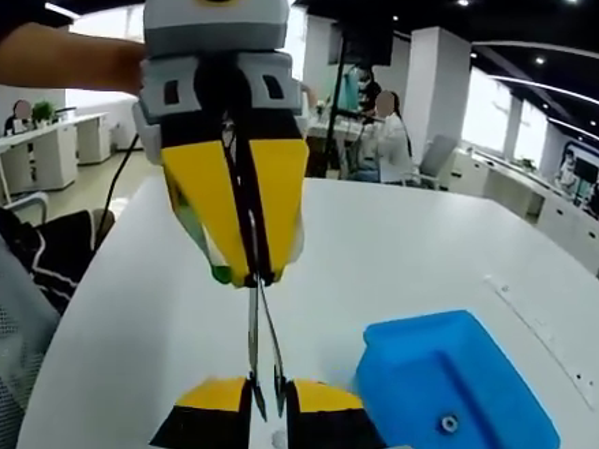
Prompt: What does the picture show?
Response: Black and yellow gripper jaws and thin, pointed metal tips are seen over a white table with an open bin on it, in an office with people in the background.

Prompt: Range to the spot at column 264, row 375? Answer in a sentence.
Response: The z-distance from the camera to the spot at column 264, row 375 is 20.5 cm.

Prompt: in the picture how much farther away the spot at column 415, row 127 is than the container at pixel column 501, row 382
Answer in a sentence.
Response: The spot at column 415, row 127 is more remote from the camera than the container at pixel column 501, row 382 by 368.7 cm.

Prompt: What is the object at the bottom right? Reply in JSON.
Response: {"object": "blue open bin"}

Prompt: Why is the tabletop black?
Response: The tabletop is white, not black.

